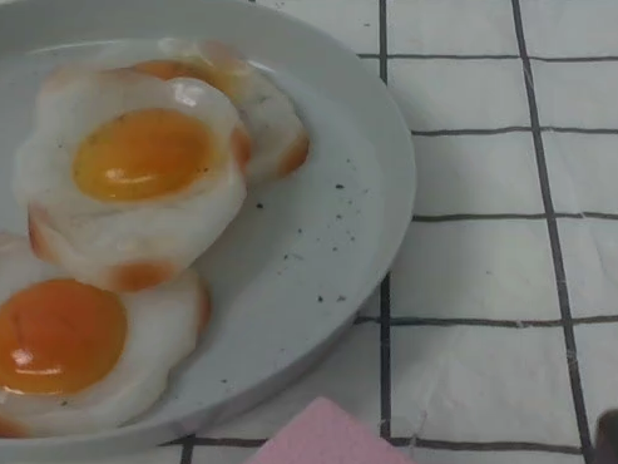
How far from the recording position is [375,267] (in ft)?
0.994

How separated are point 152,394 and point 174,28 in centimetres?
15.2

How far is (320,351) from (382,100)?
0.305ft

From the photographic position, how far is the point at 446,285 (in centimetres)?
31.0

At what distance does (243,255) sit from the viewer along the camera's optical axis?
0.318m

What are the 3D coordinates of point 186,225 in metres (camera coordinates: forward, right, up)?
(0.303, -0.033, 0.002)

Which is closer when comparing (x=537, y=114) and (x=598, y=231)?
(x=598, y=231)

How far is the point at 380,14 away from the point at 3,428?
0.207 metres

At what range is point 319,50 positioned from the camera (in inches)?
14.31

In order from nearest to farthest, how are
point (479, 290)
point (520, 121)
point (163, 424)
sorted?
point (163, 424) < point (479, 290) < point (520, 121)

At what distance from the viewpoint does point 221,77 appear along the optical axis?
36.4 centimetres

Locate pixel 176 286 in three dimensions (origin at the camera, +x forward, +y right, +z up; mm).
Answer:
(299, -35, -14)

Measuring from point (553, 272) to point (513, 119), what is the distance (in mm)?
67

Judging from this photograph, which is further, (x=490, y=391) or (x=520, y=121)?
(x=520, y=121)

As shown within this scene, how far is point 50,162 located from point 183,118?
0.040 m

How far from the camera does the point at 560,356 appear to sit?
291mm

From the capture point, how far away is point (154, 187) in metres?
0.316

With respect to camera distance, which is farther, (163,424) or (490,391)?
(490,391)

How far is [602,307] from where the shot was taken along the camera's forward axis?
0.302 m

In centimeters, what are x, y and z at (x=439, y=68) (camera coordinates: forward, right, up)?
(38.2, 4.4, 5.5)

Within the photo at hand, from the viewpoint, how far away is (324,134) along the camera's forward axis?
13.88 inches

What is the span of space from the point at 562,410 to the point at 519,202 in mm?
75

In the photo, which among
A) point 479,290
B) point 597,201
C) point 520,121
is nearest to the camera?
point 479,290
